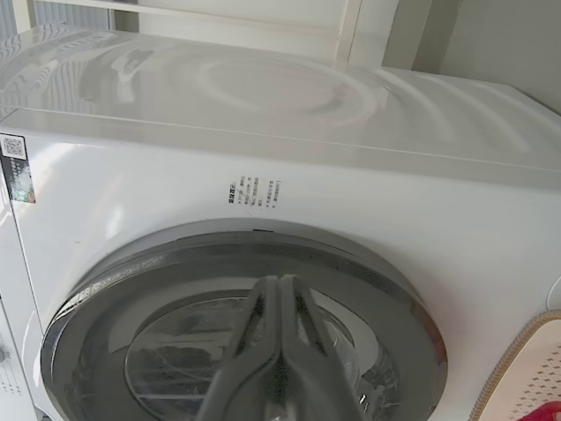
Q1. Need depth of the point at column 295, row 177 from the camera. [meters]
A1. It's roughly 0.383 m from the lens.

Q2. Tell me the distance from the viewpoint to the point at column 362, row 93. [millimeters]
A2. About 604 mm from the camera.

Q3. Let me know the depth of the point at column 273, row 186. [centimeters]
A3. Somewhere near 38.5 cm.

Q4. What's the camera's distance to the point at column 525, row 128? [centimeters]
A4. It's roughly 56.4 cm from the lens.

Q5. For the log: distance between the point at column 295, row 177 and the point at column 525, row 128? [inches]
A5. They're about 13.9 in apart.

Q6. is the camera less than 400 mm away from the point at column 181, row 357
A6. No.

